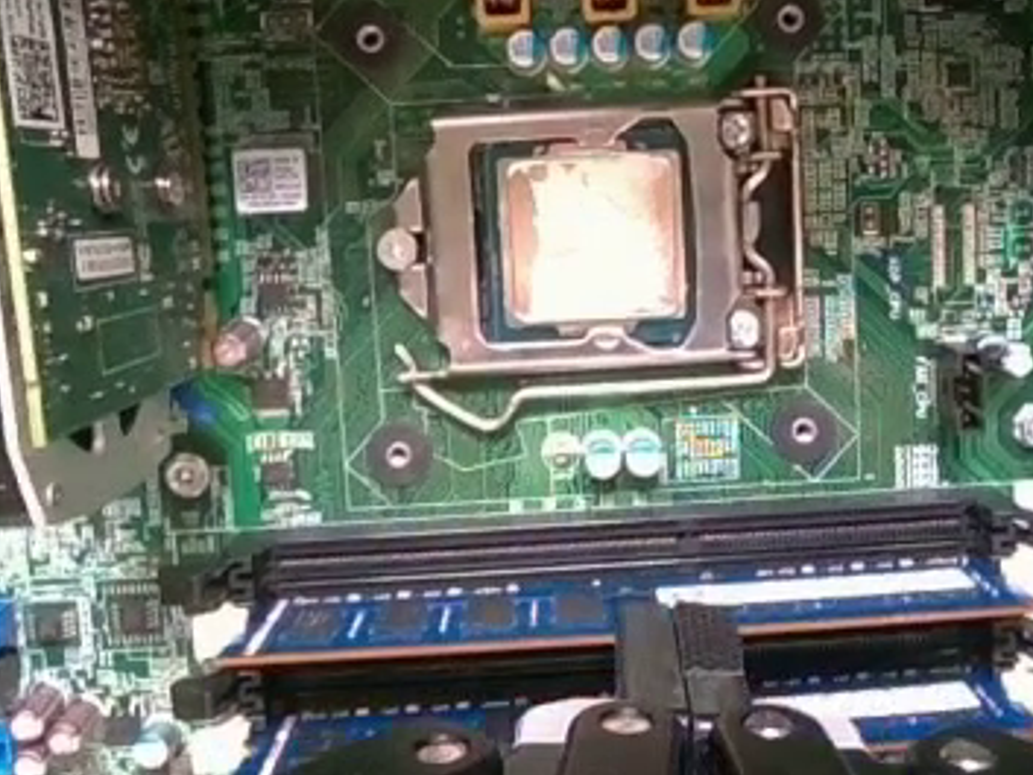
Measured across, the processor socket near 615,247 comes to 51 mm.
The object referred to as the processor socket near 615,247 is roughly 74 mm long.
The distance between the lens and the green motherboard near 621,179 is 205 mm.
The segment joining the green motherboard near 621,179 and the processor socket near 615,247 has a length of 12 mm.
